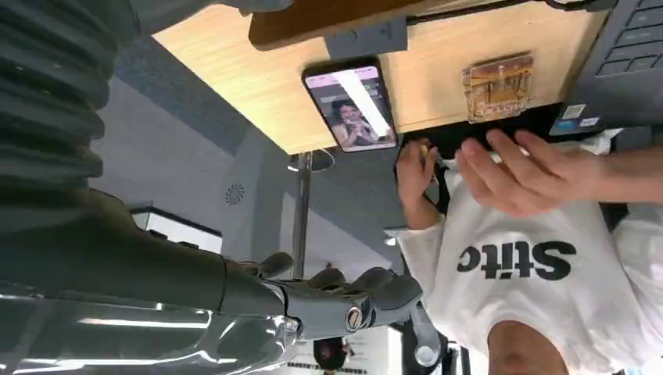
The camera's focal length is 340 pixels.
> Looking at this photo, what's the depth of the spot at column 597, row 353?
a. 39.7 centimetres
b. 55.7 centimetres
b
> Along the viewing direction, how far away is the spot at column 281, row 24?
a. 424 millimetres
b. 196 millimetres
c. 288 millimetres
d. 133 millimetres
d
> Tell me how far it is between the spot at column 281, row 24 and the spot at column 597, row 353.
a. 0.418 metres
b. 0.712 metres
b
